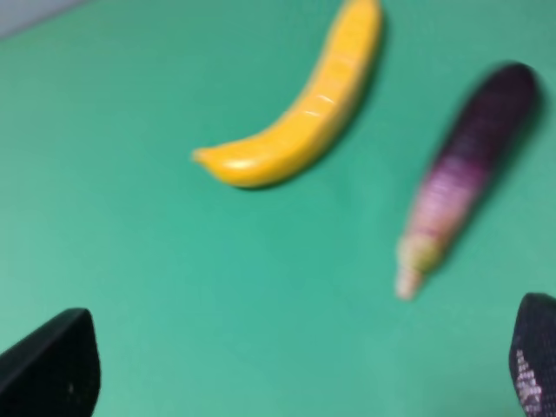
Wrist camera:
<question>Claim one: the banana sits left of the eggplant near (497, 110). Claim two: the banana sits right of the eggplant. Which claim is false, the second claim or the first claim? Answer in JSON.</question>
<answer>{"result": "the second claim"}</answer>
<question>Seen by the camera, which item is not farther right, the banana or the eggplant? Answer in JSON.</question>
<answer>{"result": "the banana"}</answer>
